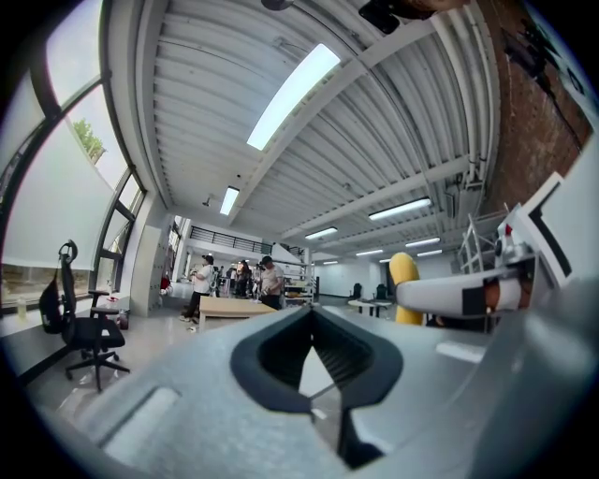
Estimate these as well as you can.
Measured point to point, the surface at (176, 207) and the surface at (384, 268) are 7.17 m apart.
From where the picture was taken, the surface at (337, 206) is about 2.86 m away.
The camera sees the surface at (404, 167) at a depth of 1.67 m.
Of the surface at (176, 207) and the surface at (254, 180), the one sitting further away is the surface at (176, 207).
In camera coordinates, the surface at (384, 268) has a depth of 5.06 m.
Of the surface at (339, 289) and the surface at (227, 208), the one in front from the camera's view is the surface at (227, 208).
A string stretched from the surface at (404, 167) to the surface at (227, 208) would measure 3.03 m.
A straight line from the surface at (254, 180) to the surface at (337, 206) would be 1.70 m long.
